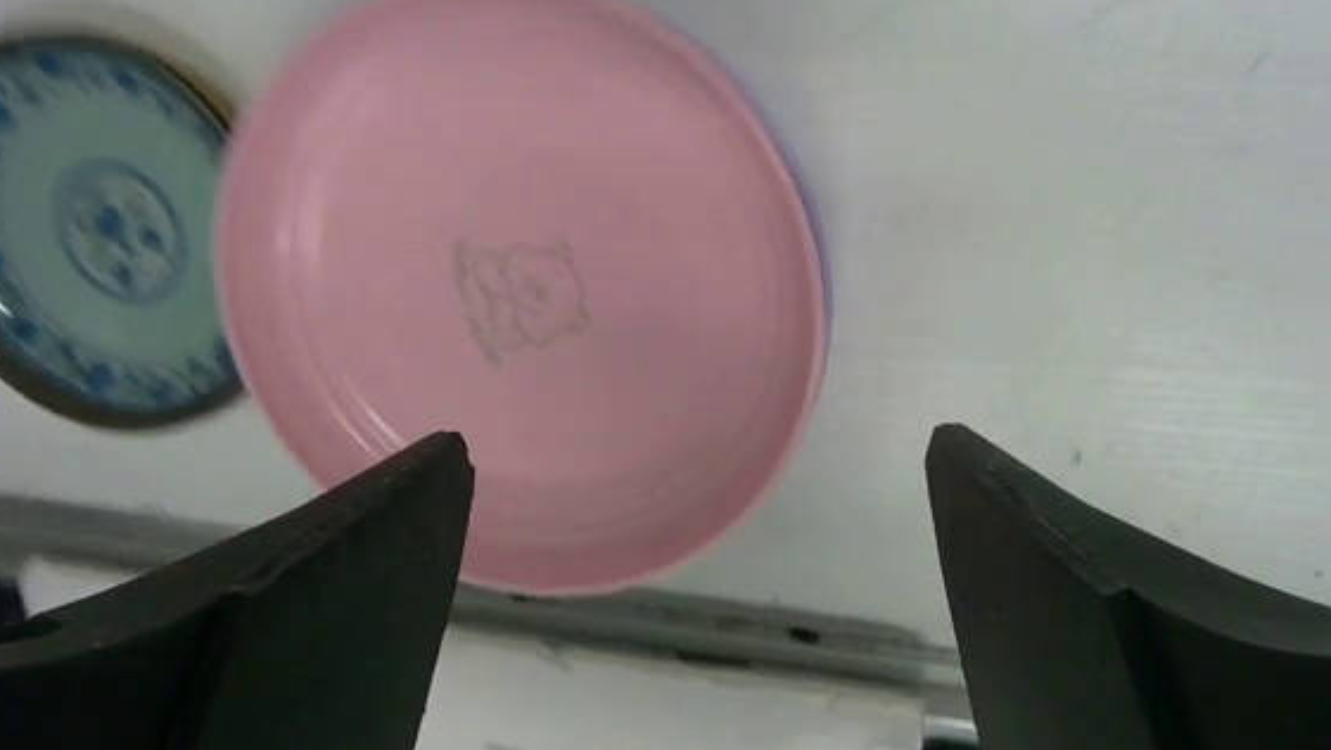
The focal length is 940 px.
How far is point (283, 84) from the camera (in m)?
0.321
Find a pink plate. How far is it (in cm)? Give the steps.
Location: (525, 283)
Opposite edges: (261, 98), (791, 451)
Span in pixels = √((791 - 261)² + (451 - 98)²) = 637 px
True span ≈ 21.7 cm
Distance = focal length × true span / span in pixels = 940 × 21.7 / 637 = 32.0 cm
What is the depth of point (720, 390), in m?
0.323
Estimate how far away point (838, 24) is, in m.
0.283
